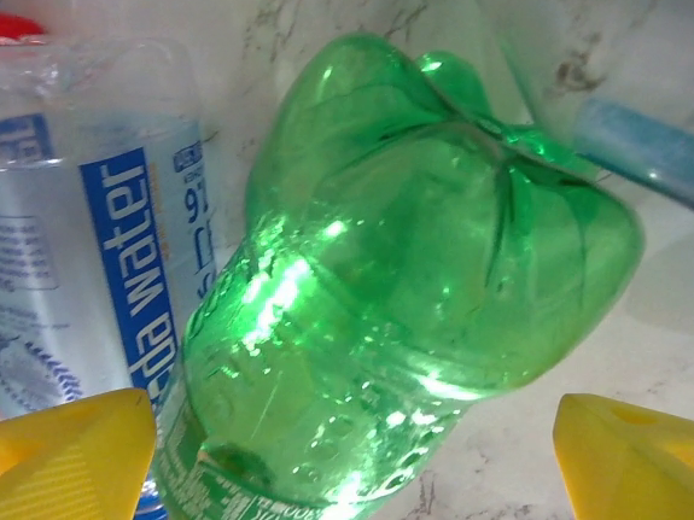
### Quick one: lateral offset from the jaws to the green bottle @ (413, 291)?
0.9 centimeters right

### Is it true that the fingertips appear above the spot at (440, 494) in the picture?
yes

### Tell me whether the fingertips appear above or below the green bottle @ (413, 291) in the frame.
below

